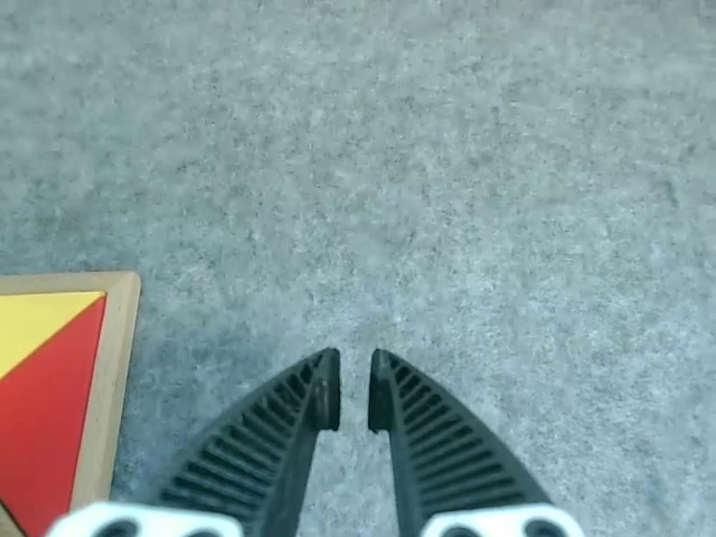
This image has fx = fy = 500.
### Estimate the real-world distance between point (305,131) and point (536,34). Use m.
0.143 metres

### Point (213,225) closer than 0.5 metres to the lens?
yes

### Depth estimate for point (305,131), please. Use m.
0.252 metres

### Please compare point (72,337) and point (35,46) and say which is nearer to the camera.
point (72,337)

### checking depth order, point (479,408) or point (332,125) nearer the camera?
point (479,408)

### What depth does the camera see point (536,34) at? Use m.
0.283 metres

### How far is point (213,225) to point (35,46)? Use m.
0.159 metres

